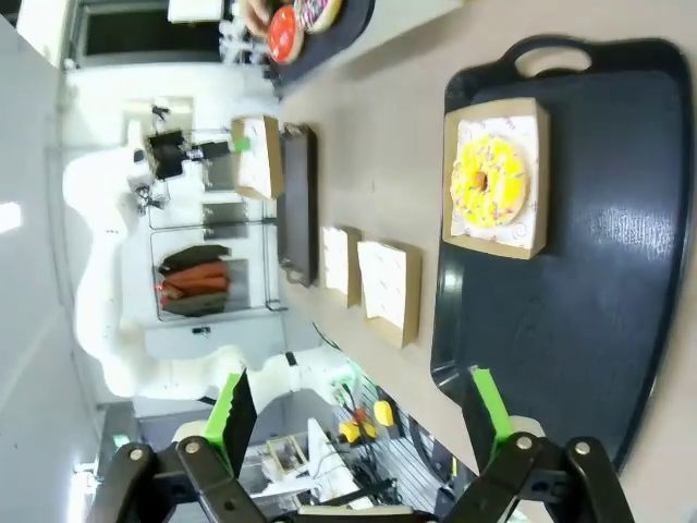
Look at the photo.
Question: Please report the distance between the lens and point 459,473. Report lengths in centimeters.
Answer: 66.0

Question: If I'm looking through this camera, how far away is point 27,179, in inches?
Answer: 99.6

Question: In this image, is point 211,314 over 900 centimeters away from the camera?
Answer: no

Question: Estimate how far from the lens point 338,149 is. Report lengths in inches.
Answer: 30.0

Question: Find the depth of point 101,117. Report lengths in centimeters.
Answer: 337.5

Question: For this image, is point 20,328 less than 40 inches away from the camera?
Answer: no

